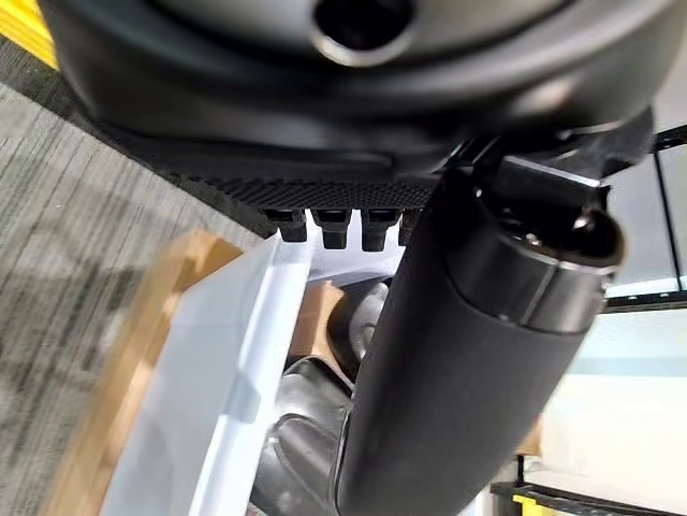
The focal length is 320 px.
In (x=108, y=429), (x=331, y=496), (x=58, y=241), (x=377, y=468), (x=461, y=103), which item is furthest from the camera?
(x=58, y=241)

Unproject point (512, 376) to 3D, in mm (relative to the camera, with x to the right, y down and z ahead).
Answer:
(33, 23, 71)

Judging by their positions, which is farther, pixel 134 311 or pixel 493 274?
pixel 134 311

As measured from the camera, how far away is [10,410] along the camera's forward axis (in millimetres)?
455

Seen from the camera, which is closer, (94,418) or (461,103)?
(461,103)

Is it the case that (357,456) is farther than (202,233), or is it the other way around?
(202,233)

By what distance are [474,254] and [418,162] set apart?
0.067 feet

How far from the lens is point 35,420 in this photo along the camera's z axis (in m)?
0.47

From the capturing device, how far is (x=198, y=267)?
1.629 feet

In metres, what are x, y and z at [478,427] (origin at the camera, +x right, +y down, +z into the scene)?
(0.028, 0.037, 0.078)

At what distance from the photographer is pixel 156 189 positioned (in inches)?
24.69

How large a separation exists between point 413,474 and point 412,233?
0.212 feet

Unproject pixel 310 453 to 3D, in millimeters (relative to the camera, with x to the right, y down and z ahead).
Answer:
(-48, 178, 324)

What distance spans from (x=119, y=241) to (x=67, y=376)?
230 mm

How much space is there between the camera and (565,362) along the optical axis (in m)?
0.07

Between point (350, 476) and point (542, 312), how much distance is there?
0.08 m

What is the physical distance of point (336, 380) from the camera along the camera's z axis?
1.173ft

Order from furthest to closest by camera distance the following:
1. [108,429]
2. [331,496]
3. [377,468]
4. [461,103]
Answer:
1. [108,429]
2. [331,496]
3. [377,468]
4. [461,103]

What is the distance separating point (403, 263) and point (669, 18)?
58mm

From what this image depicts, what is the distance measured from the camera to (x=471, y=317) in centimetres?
6.7

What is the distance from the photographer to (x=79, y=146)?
546 millimetres

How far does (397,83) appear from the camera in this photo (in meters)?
0.05
